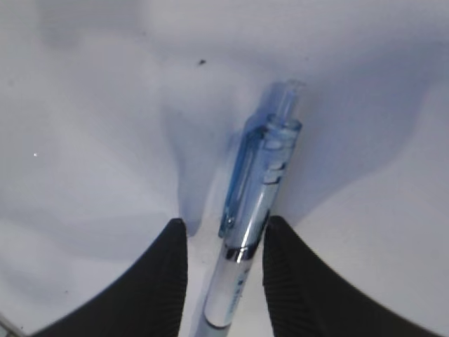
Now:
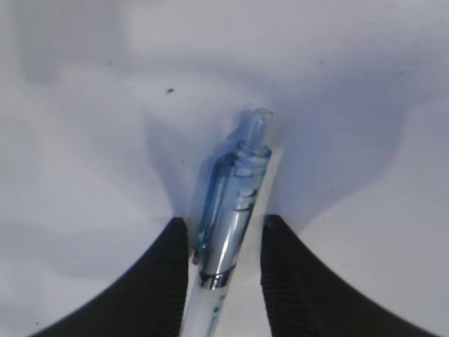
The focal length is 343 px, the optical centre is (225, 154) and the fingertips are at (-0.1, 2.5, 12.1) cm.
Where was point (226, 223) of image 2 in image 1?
[253, 197]
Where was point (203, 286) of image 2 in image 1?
[228, 259]
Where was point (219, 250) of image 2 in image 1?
[244, 224]
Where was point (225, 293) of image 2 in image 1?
[249, 267]
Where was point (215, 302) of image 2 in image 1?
[240, 275]
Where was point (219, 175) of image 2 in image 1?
[248, 149]
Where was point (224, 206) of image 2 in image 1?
[252, 179]
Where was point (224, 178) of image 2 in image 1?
[252, 152]
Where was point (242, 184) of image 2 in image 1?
[271, 157]
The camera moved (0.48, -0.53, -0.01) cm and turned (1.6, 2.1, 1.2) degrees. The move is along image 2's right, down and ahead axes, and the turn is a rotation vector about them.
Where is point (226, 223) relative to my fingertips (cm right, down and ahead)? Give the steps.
In image 1: (253, 197)
Lens distortion: small
Without the rotation = (253, 197) rotated by (-1.6, -2.1, -1.2) degrees = (241, 206)
Shift in y = 206 - 223 = -17 px
Pixels from centre = 206 - 154 = 52 px
Depth = (focal length × move down - pixels from centre × move ahead) / shift = (343 × (-0.53) - 52 × (-0.01)) / (-17) = (-181.79 - (-0.52)) / (-17) = -181.27 / (-17) = 10.7 cm
Right of the camera = (x - centre x) × depth / focal length = (226 - 225) × 10.7 / 343 = 0.0 cm
Down from the camera = (y - centre y) × depth / focal length = (223 - 154) × 10.7 / 343 = 2.2 cm
From the fingertips = (right, down, depth) - fingertips = (0.0, 2.2, 10.7) - (-0.1, 2.5, 12.1) = (0.1, -0.3, -1.4) cm
Would the fingertips close on that exact spot? maybe
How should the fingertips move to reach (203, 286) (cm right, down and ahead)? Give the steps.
In image 1: (228, 259)
Lens distortion: small
Without the rotation = (228, 259) rotated by (-1.6, -2.1, -1.2) degrees = (218, 270)
Shift in y = 270 - 286 = -16 px
Pixels from centre = 270 - 154 = 116 px
Depth = (focal length × move down - pixels from centre × move ahead) / shift = (343 × (-0.53) - 116 × (-0.01)) / (-16) = (-181.79 - (-1.16)) / (-16) = -180.63 / (-16) = 11.3 cm
Right of the camera = (x - centre x) × depth / focal length = (203 - 225) × 11.3 / 343 = -0.7 cm
Down from the camera = (y - centre y) × depth / focal length = (286 - 154) × 11.3 / 343 = 4.3 cm
From the fingertips = (right, down, depth) - fingertips = (-0.7, 4.3, 11.3) - (-0.1, 2.5, 12.1) = (-0.6, 1.8, -0.8) cm
Would the fingertips close on that exact spot? maybe
